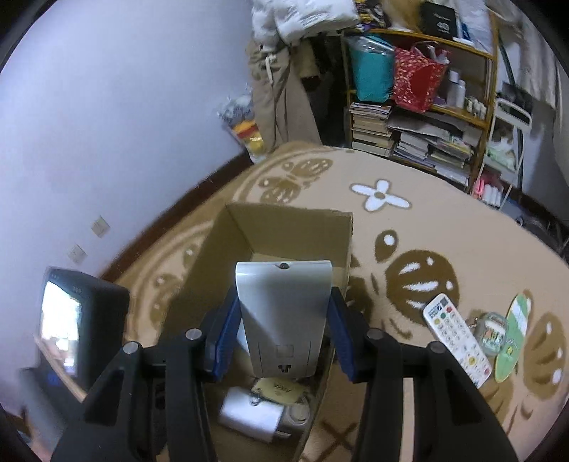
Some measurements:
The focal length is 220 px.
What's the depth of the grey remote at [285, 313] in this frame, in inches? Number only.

4.4

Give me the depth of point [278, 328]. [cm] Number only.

11.5

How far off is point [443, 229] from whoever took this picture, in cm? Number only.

29.2

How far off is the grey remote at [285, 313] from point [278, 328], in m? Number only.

0.012

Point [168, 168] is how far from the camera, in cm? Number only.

100.6

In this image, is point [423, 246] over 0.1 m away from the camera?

yes

